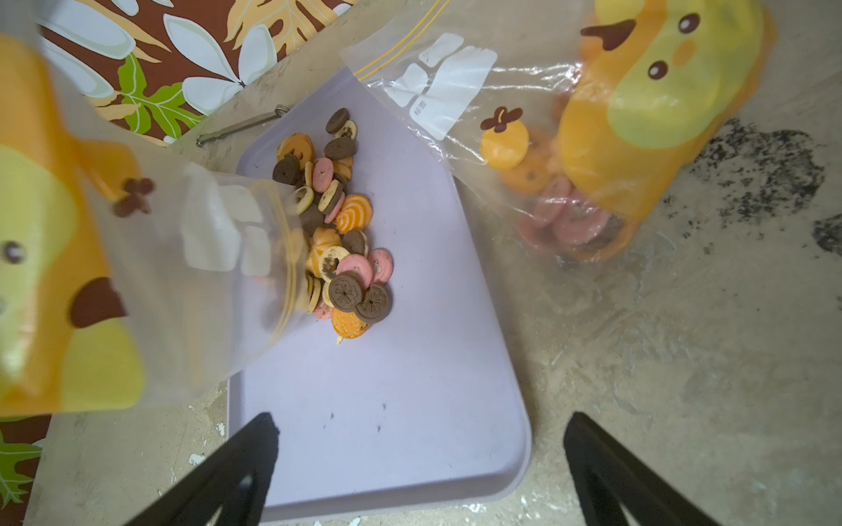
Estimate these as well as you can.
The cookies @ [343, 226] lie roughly 20.1 cm from the fingertips.
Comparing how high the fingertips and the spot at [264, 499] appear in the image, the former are higher.
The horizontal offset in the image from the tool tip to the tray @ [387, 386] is 2.5 cm left.
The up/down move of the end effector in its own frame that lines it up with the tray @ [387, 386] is 8.8 cm down.
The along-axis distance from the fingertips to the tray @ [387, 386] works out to 9.5 cm.
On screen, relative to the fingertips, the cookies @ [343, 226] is higher.
